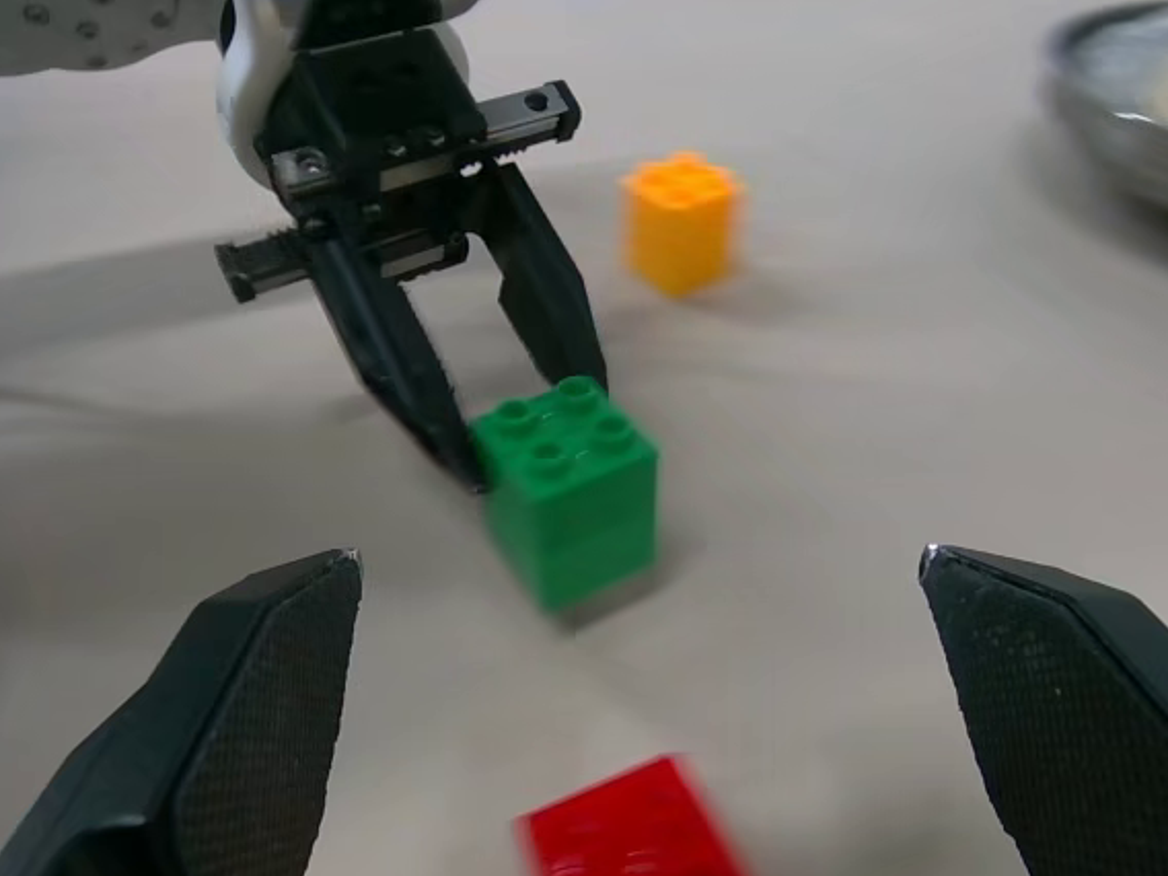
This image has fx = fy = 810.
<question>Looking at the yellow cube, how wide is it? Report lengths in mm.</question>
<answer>39</answer>
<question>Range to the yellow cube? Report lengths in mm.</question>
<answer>278</answer>
